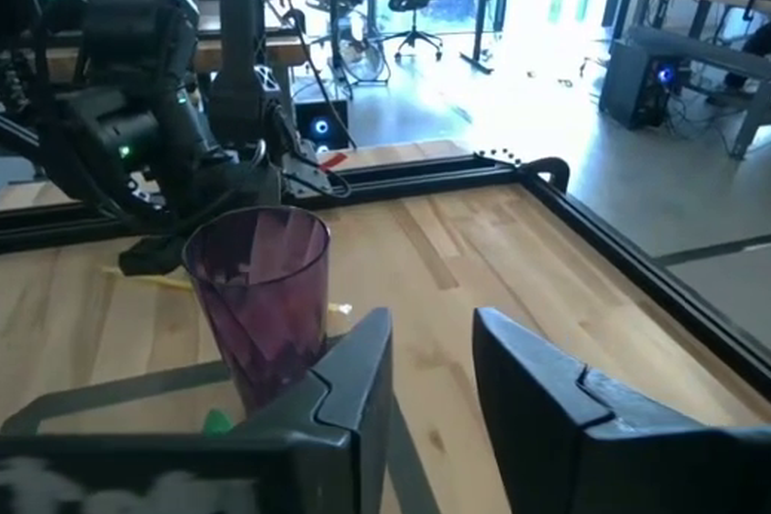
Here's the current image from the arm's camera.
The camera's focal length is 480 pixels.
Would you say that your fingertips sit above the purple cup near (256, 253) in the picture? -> no
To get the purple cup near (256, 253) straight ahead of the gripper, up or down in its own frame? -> down
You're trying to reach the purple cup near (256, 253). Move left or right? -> left
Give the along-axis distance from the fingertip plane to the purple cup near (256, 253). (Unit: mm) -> 221mm
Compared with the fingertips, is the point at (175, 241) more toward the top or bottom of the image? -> top
